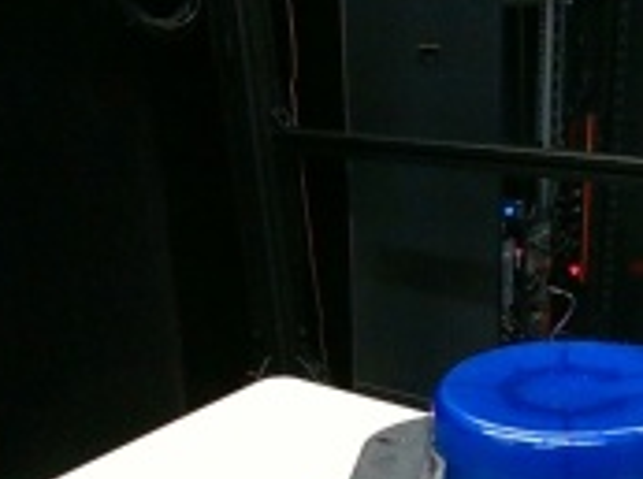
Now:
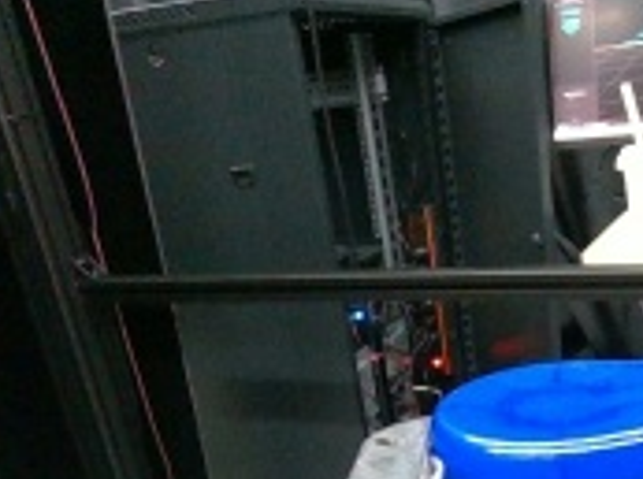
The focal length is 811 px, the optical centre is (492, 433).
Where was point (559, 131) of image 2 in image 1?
out of view
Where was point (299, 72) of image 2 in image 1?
out of view
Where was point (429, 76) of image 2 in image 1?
out of view
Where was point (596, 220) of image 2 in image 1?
out of view
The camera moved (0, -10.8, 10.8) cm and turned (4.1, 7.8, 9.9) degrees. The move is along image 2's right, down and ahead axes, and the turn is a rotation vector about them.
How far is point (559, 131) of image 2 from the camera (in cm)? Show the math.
In image 1: out of view, so can't triangulate
Depth ≈ 146.7 cm
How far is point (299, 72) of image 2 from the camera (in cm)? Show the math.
In image 1: out of view, so can't triangulate
Depth ≈ 136.1 cm
